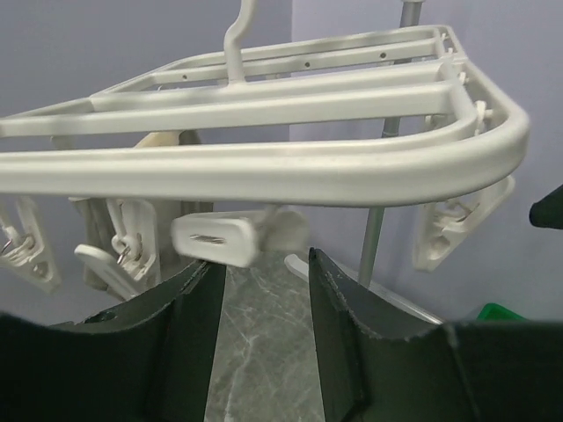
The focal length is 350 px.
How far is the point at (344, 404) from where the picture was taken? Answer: About 7.3cm.
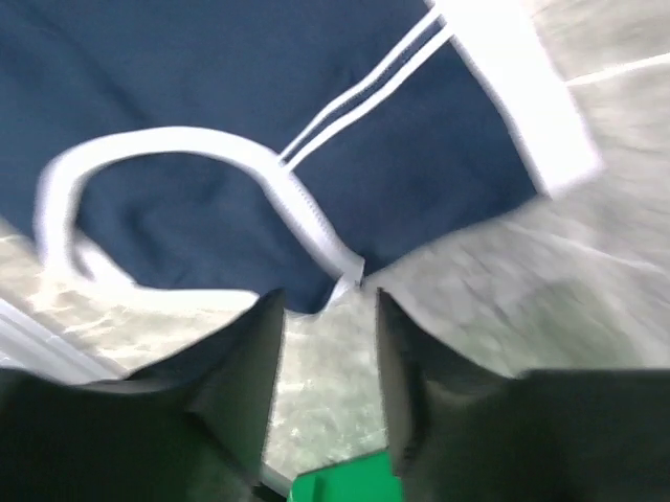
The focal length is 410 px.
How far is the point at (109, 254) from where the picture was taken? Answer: About 19.5cm.
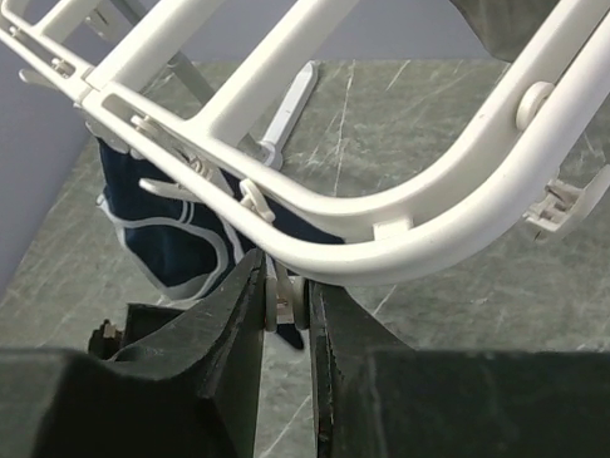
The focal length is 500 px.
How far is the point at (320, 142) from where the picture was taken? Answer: About 74.8cm.
